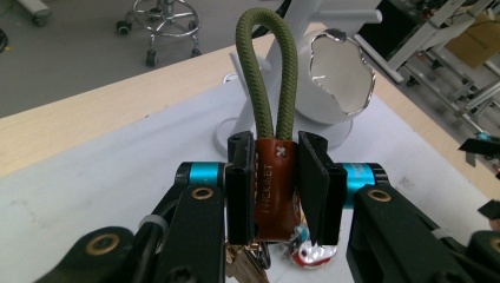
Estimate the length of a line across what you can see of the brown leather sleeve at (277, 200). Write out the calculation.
Actual span ~ 3.6 cm
Opposite edges: (277, 140), (277, 241)
Apparent span = 241 - 140 = 101 px
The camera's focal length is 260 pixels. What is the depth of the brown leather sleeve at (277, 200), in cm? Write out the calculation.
Depth = focal length * actual span / apparent span = 260 * 3.6 / 101 = 9.3 cm
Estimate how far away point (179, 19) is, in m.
1.381
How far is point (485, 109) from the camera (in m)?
1.841
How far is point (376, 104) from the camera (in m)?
0.487
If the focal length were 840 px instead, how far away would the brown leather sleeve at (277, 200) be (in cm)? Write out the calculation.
Depth = focal length * actual span / apparent span = 840 * 3.6 / 101 = 29.9 cm
